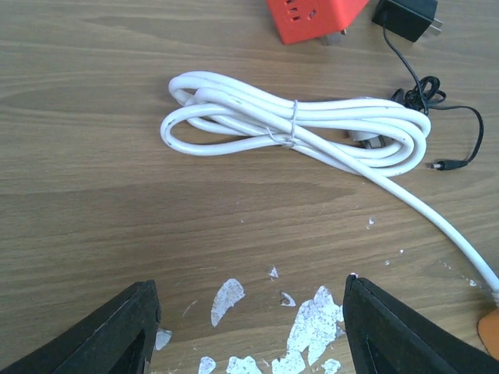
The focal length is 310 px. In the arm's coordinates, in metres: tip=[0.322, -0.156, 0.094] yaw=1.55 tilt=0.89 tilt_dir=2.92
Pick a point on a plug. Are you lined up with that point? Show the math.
Plug: pixel (408, 19)
Spot straight below the gripper: (216, 312)
Error right in the image ≈ 0.168 m
Error up in the image ≈ 0.251 m
Image right, in the arm's axes = (cos(yaw), sin(yaw)) = (cos(1.55), sin(1.55)) = (0.021, 1.000)
Image up, in the arm's axes = (-sin(yaw), cos(yaw)) = (-1.000, 0.021)
Move = error right × image right + error up × image up = 0.168 × (0.021, 1.000) + 0.251 × (-1.000, 0.021) = (-0.247, 0.173) m
New position = tip + move = (0.322, -0.156) + (-0.247, 0.173) = (0.075, 0.017) m
Length of the move = √((-0.247)² + 0.173²) = 0.302 m
Lined up (within 0.02 m)? 0.302 ≥ 0.02, so no
